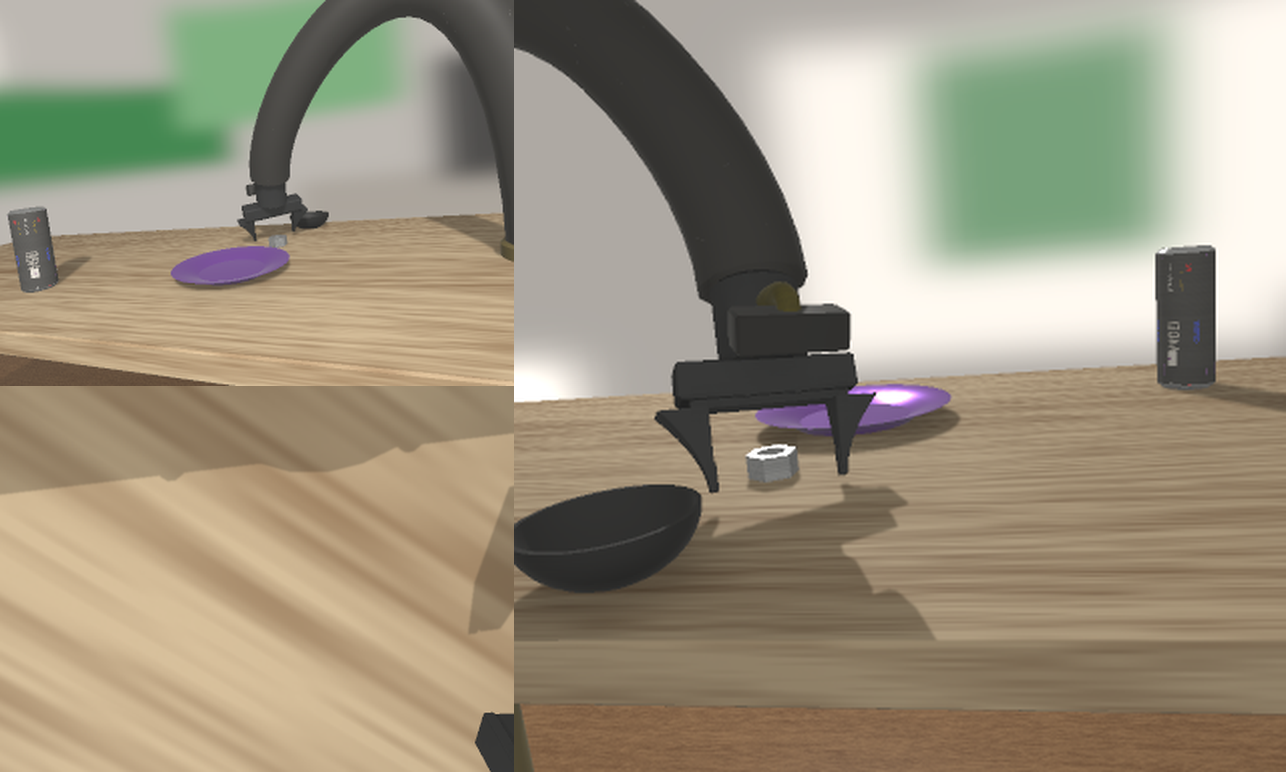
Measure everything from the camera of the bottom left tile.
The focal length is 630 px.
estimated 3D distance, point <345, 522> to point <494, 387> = 3.0 cm
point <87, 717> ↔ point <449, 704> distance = 5.8 cm
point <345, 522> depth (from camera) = 10.0 cm
